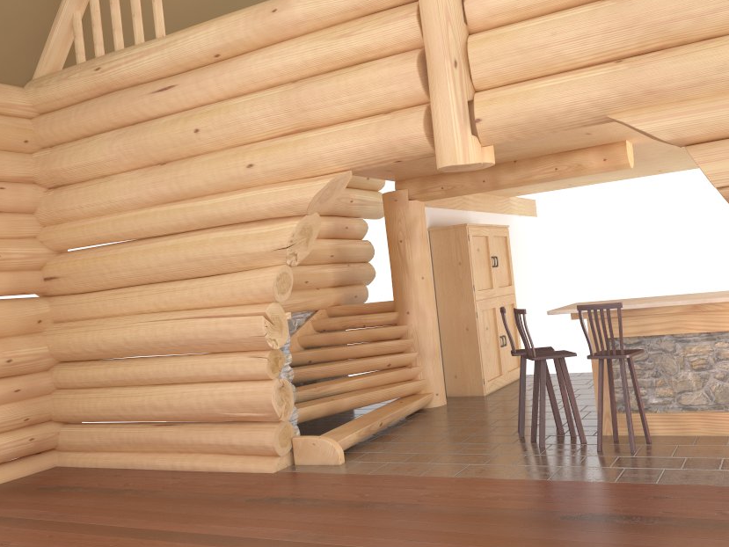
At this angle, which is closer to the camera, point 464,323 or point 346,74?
point 346,74

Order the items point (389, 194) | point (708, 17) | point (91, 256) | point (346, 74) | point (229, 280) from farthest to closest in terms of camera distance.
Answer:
point (389, 194) > point (91, 256) > point (229, 280) > point (346, 74) > point (708, 17)

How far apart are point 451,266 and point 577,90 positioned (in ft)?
17.1

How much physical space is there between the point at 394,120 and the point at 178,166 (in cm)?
246

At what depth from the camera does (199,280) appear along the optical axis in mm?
8031

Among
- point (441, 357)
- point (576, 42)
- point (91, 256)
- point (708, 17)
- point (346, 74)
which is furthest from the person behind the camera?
point (441, 357)

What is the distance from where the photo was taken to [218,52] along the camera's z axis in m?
7.73

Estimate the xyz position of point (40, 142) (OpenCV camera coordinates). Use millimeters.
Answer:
(-3773, -1528, 9022)

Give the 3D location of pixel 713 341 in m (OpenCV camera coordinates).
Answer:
(3.20, 0.63, 7.20)

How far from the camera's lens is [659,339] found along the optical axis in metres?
7.42

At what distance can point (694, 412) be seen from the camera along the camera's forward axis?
7.28 meters

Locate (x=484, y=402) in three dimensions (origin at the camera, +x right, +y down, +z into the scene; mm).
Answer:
(1585, 1697, 10272)

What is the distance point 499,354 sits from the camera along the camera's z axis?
37.8ft

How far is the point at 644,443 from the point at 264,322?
3680 millimetres

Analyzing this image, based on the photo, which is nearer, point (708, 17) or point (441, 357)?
point (708, 17)

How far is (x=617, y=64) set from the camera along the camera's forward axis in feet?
19.3

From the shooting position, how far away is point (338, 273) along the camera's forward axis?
11.1 metres

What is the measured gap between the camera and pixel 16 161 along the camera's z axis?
8.74m

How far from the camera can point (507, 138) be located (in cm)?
638

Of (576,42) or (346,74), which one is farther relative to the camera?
(346,74)

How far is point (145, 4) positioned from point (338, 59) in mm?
3865

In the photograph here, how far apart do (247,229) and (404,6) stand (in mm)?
2553

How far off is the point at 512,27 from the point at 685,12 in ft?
4.19
